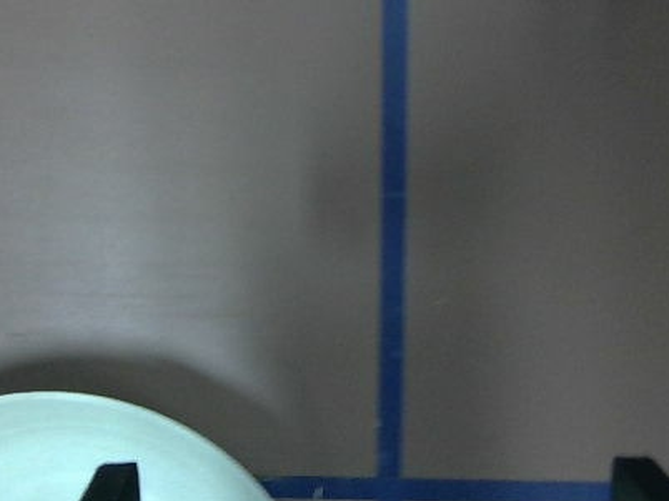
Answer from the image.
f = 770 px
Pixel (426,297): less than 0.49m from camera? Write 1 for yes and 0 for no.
1

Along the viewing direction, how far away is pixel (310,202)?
around 0.286m

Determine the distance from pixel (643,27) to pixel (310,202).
around 0.134m

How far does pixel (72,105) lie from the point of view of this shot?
around 0.279m

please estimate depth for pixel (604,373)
around 0.299m

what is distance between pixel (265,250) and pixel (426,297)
around 0.063m

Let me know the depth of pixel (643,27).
around 0.271m

